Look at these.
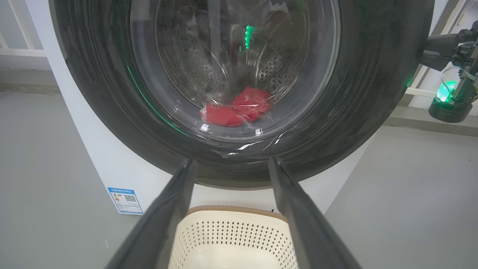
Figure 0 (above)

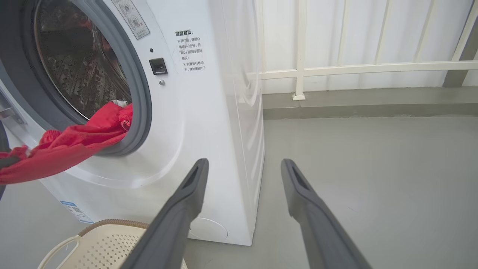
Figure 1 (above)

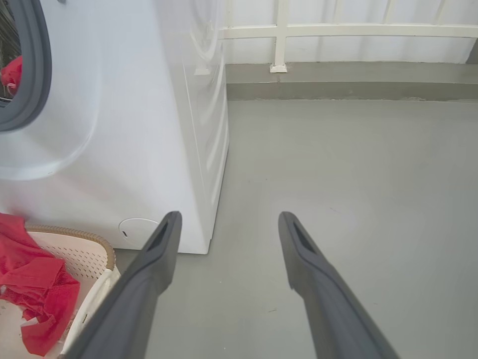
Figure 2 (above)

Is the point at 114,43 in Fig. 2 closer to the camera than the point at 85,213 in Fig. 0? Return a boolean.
true
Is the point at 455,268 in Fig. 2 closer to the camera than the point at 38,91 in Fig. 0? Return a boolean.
true
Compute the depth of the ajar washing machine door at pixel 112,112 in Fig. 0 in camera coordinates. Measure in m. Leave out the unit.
0.294
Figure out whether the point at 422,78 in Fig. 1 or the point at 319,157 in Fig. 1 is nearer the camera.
point at 319,157 in Fig. 1
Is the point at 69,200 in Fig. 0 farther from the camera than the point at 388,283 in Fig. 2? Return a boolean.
true
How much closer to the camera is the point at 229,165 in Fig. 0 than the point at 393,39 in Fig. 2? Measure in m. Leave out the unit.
0.748
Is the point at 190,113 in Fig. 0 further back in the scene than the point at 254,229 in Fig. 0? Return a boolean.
false
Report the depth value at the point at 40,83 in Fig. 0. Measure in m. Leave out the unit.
1.050
